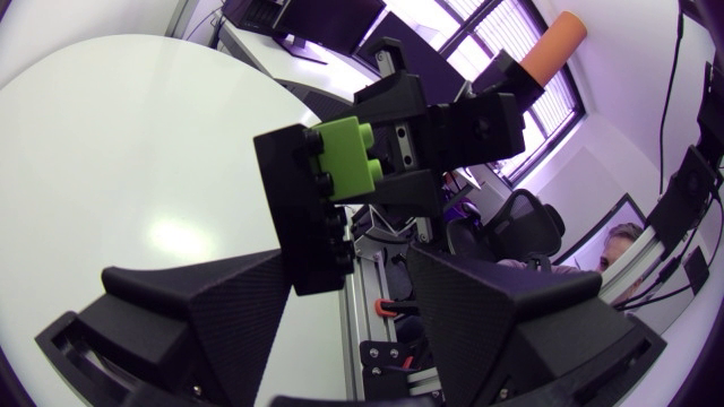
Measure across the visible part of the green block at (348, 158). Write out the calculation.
True size ≈ 3.0 cm
Edges: (339, 120), (357, 195)
Apparent size = sqrt((357 - 339)^2 + (195 - 120)^2) = 77 px
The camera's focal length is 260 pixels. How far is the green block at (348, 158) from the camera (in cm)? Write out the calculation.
Depth = focal length * true size / apparent size = 260 * 3.0 / 77 = 10.1 cm
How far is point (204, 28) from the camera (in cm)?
116.8
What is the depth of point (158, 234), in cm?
27.0
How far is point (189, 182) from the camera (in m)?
0.36
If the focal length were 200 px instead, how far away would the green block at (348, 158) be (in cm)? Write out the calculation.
Depth = focal length * true size / apparent size = 200 * 3.0 / 77 = 7.8 cm
